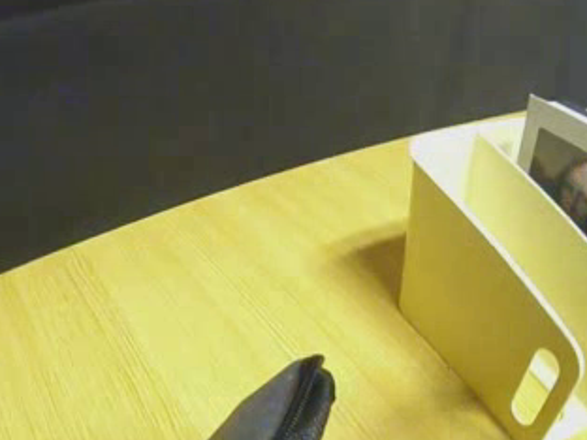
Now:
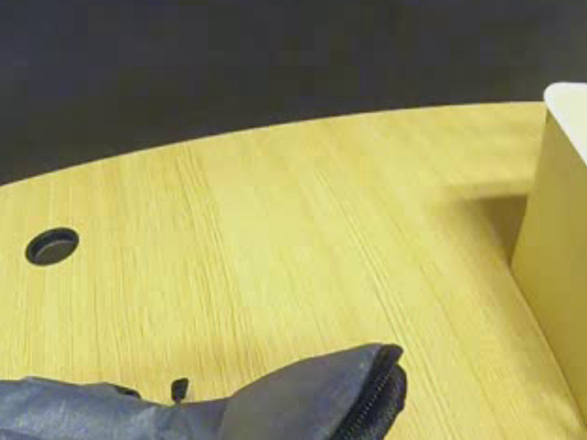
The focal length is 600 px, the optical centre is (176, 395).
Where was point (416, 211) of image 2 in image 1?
[303, 275]
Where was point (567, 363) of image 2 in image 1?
[473, 382]
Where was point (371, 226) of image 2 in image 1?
[264, 298]
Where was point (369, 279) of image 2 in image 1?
[280, 349]
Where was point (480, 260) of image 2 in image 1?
[372, 309]
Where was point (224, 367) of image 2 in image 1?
out of view
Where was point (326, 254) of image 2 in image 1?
[232, 333]
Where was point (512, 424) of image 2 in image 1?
out of view
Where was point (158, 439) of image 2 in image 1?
out of view
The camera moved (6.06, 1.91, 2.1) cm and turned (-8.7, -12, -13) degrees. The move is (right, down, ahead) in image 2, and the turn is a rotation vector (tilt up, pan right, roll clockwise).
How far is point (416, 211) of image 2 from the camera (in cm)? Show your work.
Match in image 1: (303, 275)
Lens distortion: too large to triangulate
Depth by eye ≈ 53.8 cm
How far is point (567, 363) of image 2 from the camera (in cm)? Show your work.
Match in image 1: (473, 382)
Lens distortion: too large to triangulate
Depth by eye ≈ 41.0 cm
